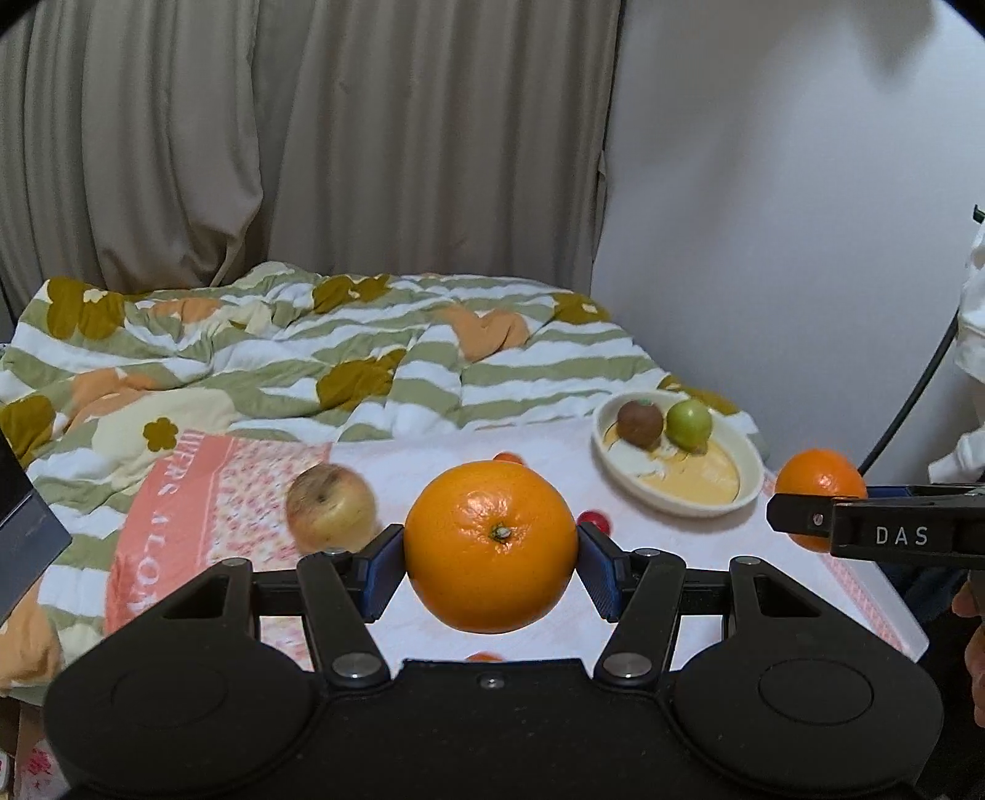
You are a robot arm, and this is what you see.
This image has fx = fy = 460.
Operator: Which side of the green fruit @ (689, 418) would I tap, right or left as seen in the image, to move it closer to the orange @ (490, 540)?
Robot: right
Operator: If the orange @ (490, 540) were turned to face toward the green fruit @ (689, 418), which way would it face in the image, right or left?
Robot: right
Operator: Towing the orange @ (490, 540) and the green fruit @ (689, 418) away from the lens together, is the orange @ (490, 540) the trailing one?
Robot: yes
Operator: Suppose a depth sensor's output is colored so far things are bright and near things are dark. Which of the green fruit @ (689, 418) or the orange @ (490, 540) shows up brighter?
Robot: the green fruit
